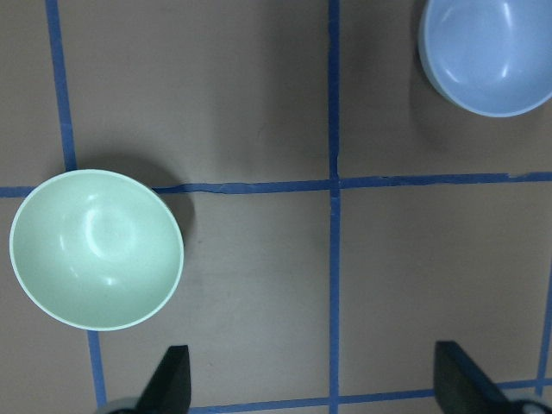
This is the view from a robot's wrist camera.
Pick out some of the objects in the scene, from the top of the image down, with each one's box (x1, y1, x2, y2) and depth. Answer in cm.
light blue bowl: [418, 0, 552, 117]; 36.3 cm
light green bowl: [9, 170, 184, 330]; 36.9 cm

